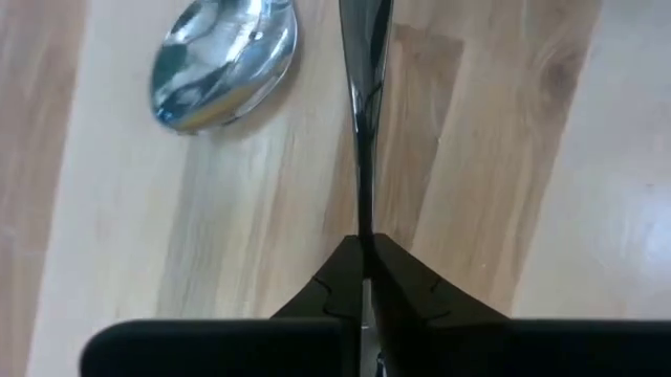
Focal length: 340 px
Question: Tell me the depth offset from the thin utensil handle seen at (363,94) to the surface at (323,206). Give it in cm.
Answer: The surface at (323,206) sits 2.5 centimeters further back.

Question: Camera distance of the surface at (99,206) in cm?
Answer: About 12.1 centimeters.

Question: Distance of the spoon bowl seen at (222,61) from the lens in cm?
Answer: About 10.2 centimeters from the camera.

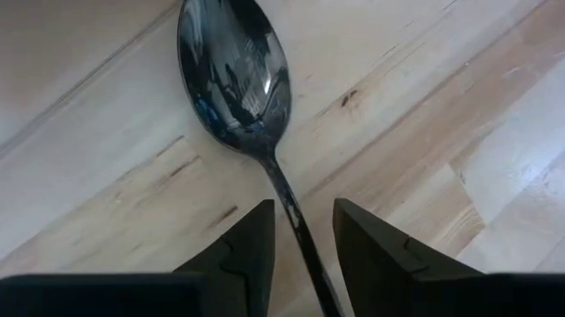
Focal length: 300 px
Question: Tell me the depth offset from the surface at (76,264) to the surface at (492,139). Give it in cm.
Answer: The surface at (492,139) sits 5.1 centimeters further back.

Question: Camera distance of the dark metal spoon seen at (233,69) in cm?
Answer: About 10.9 centimeters.

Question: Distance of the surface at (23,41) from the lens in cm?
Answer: About 10.5 centimeters from the camera.

